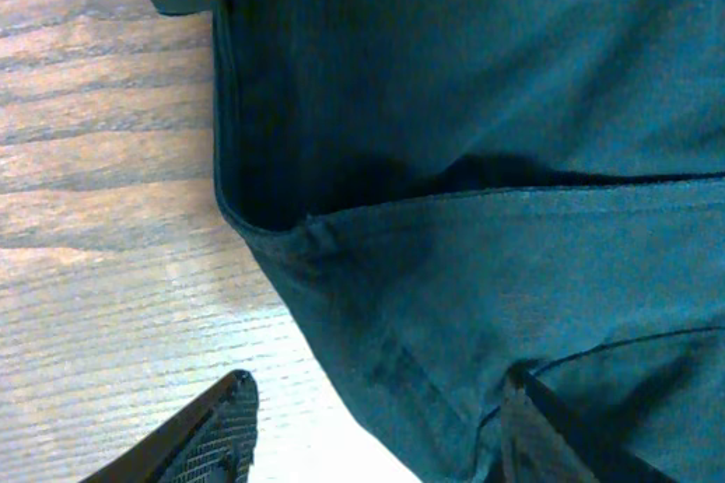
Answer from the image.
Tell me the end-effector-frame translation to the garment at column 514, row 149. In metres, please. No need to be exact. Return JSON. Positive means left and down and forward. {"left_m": -0.05, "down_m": -0.03, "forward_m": 0.07}
